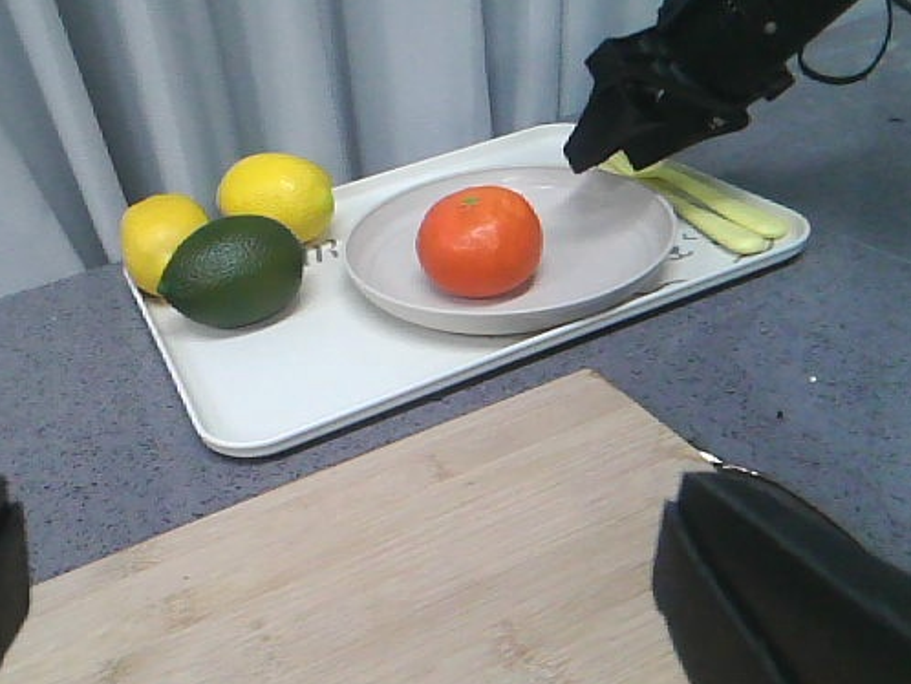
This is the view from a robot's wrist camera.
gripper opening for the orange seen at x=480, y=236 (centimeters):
7
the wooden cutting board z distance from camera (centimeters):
33
